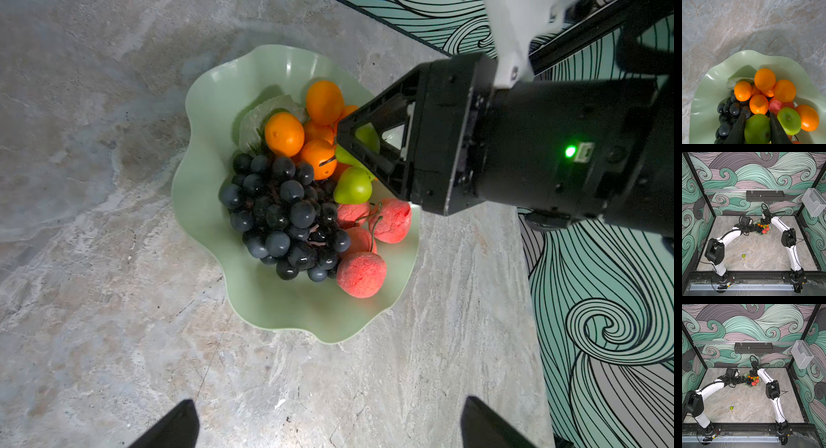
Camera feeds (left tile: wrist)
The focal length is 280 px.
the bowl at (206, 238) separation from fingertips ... 13.0 centimeters
